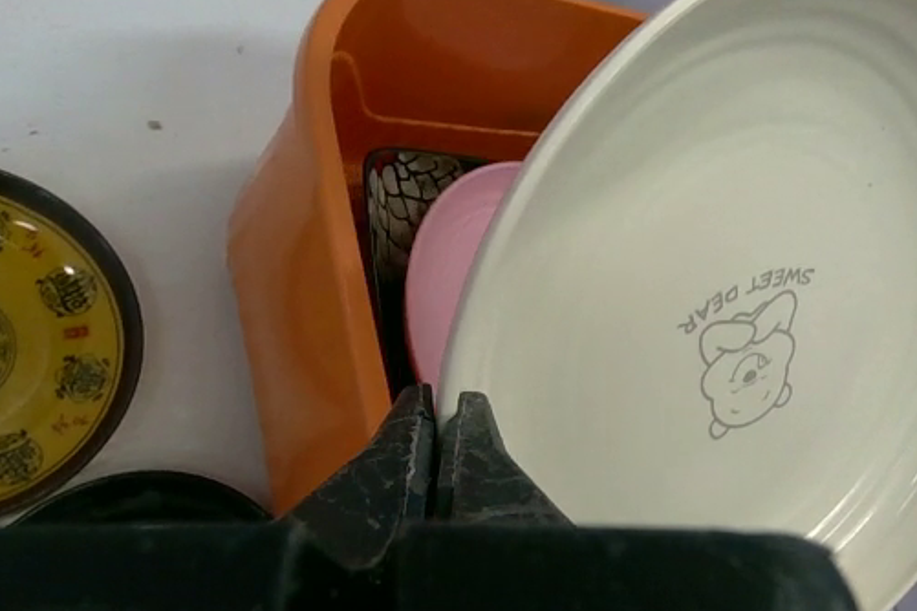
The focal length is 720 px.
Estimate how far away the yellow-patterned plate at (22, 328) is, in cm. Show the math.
Physical size ~ 13.8 cm
Edges: (22, 180), (22, 503)
Size in the image = 503 - 180 = 323 px
Depth = focal length * physical size / size in the image = 720 * 13.8 / 323 = 30.8 cm
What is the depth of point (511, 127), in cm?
42.4
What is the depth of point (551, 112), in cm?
42.2
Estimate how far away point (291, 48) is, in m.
0.430
